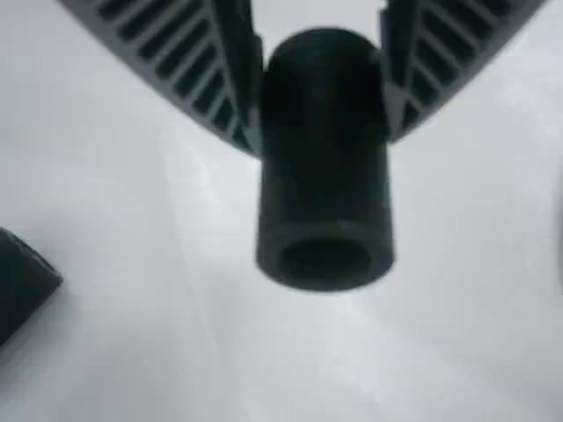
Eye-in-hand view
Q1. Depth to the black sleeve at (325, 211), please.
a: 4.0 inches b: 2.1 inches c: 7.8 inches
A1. a

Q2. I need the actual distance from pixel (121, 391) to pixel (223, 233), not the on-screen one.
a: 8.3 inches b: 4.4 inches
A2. b

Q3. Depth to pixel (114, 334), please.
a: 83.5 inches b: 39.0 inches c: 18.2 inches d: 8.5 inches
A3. d

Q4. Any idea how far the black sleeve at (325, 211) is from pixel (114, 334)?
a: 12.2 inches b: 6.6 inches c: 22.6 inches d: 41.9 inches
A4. b

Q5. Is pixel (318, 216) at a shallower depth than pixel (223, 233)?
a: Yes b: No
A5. a

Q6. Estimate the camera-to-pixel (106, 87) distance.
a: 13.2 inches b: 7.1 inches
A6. b

